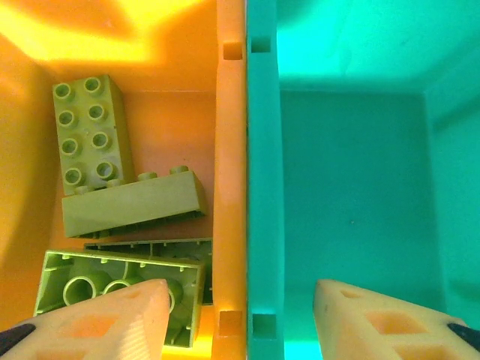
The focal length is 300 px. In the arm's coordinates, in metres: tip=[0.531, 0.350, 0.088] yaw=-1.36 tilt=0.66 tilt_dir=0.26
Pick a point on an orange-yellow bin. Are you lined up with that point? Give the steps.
Orange-yellow bin: at (172, 54)
Where the gripper would land if lowered vertically: (242, 294)
Error right in the picture: about -0.034 m
Error up in the picture: about 0.108 m
Picture right, in the arm's axes = (cos(yaw), sin(yaw)) = (cos(-1.36), sin(-1.36)) = (0.209, -0.978)
Picture up, in the arm's axes = (-sin(yaw), cos(yaw)) = (0.978, 0.209)
Move = error right * picture right + error up * picture up = -0.034 * (0.209, -0.978) + 0.108 * (0.978, 0.209) = (0.099, 0.056) m
New position = tip + move = (0.531, 0.350) + (0.099, 0.056) = (0.630, 0.406) m
Length of the move = sqrt(0.099^2 + 0.056^2) = 0.114 m
Lined up (within 0.02 m)? 0.114 >= 0.02, so no
